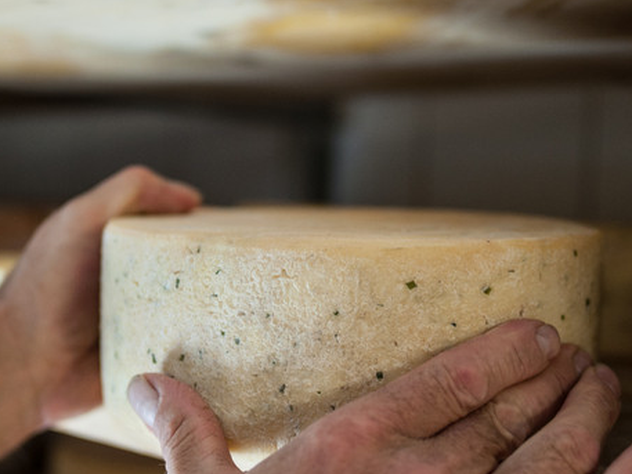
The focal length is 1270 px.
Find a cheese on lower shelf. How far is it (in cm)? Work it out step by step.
Pixel: (324, 303)
Endpoints: (104, 332), (598, 266)
Span in the image = √((598 − 104)² + (332 − 266)²) = 498 px
Physical span ≈ 25.7 cm
Depth = focal length × physical span ÷ span in the image = 1270 × 25.7 ÷ 498 = 65.5 cm
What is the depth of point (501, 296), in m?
0.651
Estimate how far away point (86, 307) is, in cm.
91.0
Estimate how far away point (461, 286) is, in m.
0.641
